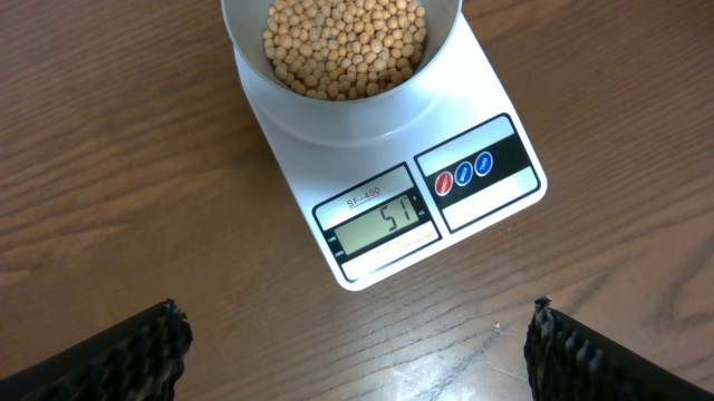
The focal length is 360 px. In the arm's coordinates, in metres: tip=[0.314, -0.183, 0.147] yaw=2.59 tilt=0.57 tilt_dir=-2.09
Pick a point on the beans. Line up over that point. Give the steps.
Beans: at (347, 45)
Where the gripper would land: (363, 277)
Gap right in the image ~ -0.011 m
Gap up in the image ~ 0.136 m
Image right, in the arm's axes = (cos(yaw), sin(yaw)) = (cos(2.59), sin(2.59)) = (-0.852, 0.524)
Image up, in the arm's axes = (-sin(yaw), cos(yaw)) = (-0.524, -0.852)
Move = gap right * image right + gap up * image up = -0.011 * (-0.852, 0.524) + 0.136 * (-0.524, -0.852) = (-0.062, -0.122) m
Goal = tip + move = (0.314, -0.183) + (-0.062, -0.122) = (0.252, -0.305) m
Distance to move = sqrt((-0.062)**2 + (-0.122)**2) = 0.137 m
Lined up to begin with (within 0.02 m)? 0.137 >= 0.02, so no
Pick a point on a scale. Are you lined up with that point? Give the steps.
Scale: at (490, 191)
Where the gripper would land: (363, 277)
Gap right in the image ~ 0.081 m
Gap up in the image ~ 0.057 m
Image right, in the arm's axes = (cos(yaw), sin(yaw)) = (cos(2.59), sin(2.59)) = (-0.852, 0.524)
Image up, in the arm's axes = (-sin(yaw), cos(yaw)) = (-0.524, -0.852)
Move = gap right * image right + gap up * image up = 0.081 * (-0.852, 0.524) + 0.057 * (-0.524, -0.852) = (-0.099, -0.006) m
Goal = tip + move = (0.314, -0.183) + (-0.099, -0.006) = (0.215, -0.189) m
Distance to move = sqrt((-0.099)**2 + (-0.006)**2) = 0.099 m
Lined up (within 0.02 m)? 0.099 >= 0.02, so no
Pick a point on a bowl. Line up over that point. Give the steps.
Bowl: at (334, 106)
Where the gripper would land: (363, 277)
Gap right in the image ~ -0.016 m
Gap up in the image ~ 0.095 m
Image right, in the arm's axes = (cos(yaw), sin(yaw)) = (cos(2.59), sin(2.59)) = (-0.852, 0.524)
Image up, in the arm's axes = (-sin(yaw), cos(yaw)) = (-0.524, -0.852)
Move = gap right * image right + gap up * image up = -0.016 * (-0.852, 0.524) + 0.095 * (-0.524, -0.852) = (-0.036, -0.089) m
Goal = tip + move = (0.314, -0.183) + (-0.036, -0.089) = (0.278, -0.272) m
Distance to move = sqrt((-0.036)**2 + (-0.089)**2) = 0.096 m
Lined up to begin with (within 0.02 m)? 0.096 >= 0.02, so no
